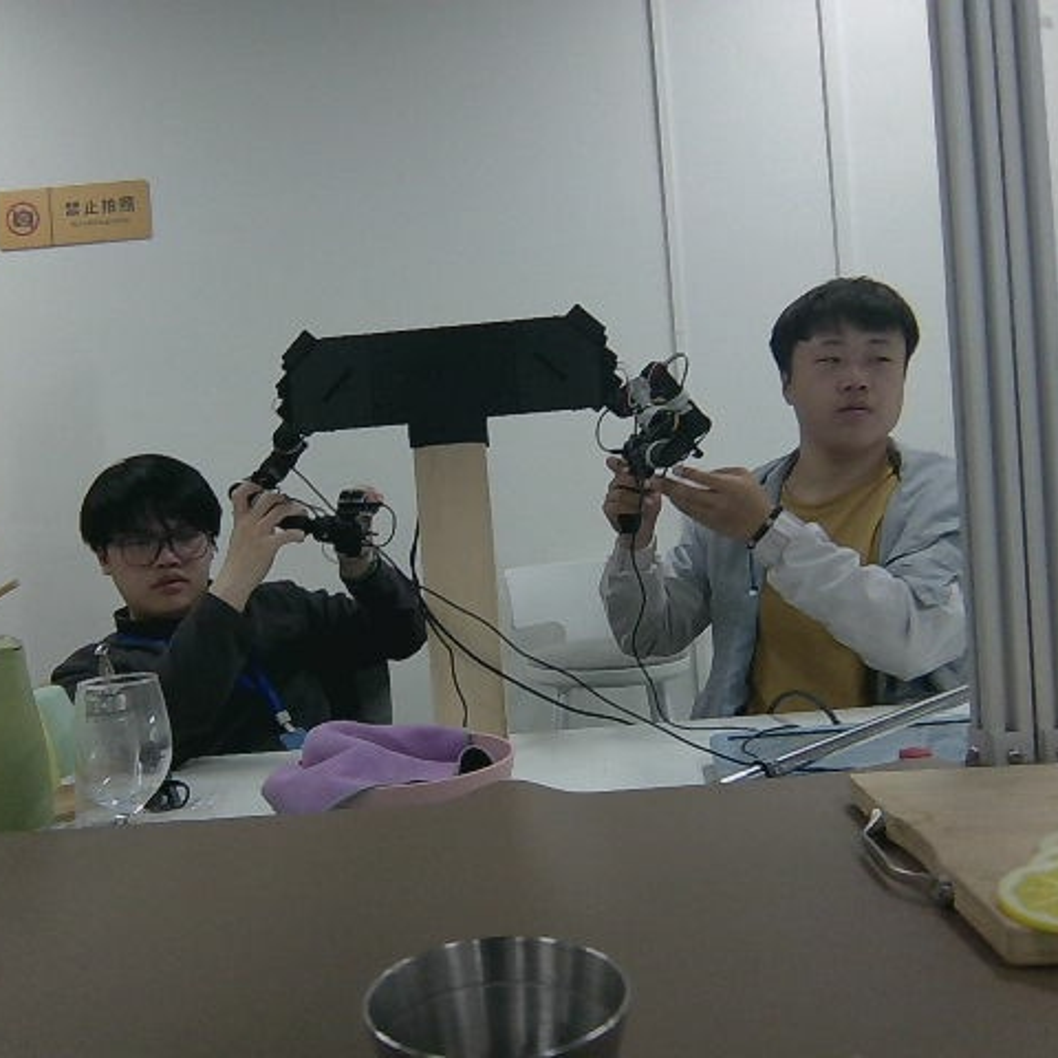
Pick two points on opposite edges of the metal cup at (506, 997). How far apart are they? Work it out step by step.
Real size ≈ 9.1 cm
Edges: (366, 997), (627, 997)
Size in the image = 627 - 366 = 261 px
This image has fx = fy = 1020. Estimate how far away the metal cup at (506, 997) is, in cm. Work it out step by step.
Distance from the camera = focal length · real size / size in the image = 1020 · 9.1 / 261 = 35.6 cm
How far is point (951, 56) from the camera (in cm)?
67.0
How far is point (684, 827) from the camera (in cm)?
62.2
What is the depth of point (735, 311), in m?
2.60
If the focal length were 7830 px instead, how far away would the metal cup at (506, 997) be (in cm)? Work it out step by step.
Distance from the camera = focal length · real size / size in the image = 7830 · 9.1 / 261 = 273.0 cm
